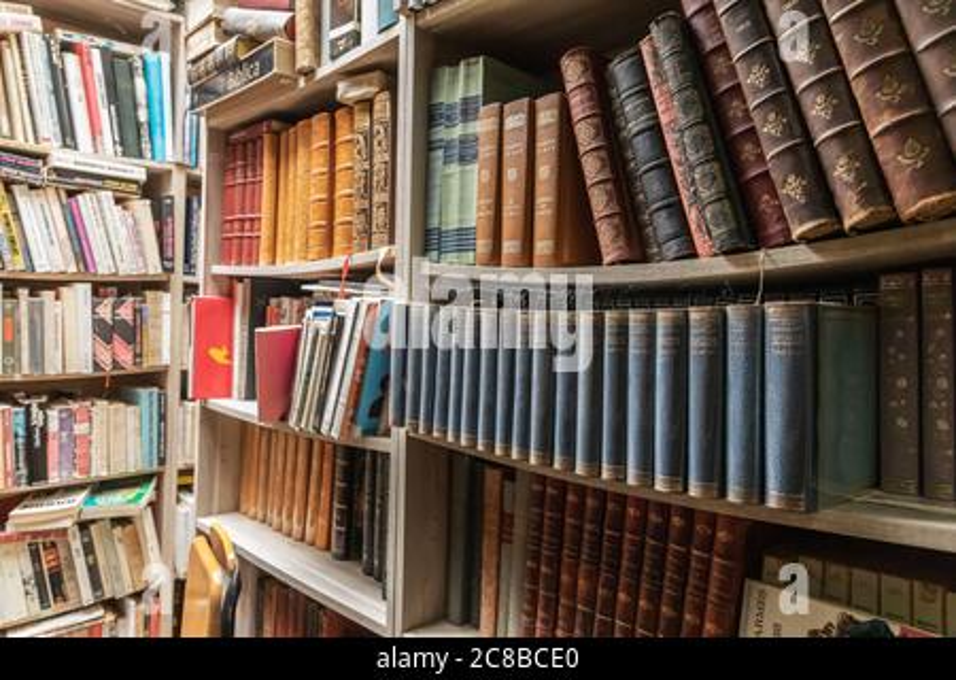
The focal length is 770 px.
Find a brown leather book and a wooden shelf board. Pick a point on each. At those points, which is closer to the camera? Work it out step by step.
Brown leather book: pixel (700, 139), depth ~ 82.0 cm
Wooden shelf board: pixel (306, 570), depth ~ 135.1 cm
Compare the depths: 82.0 < 135.1
Closer to the camera: brown leather book
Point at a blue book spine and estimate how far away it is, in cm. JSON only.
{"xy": [789, 402], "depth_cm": 73.6}
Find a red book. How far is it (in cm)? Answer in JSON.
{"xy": [211, 349], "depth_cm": 162.9}
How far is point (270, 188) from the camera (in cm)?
153.2
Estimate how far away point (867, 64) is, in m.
0.71
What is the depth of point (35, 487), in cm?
189.5
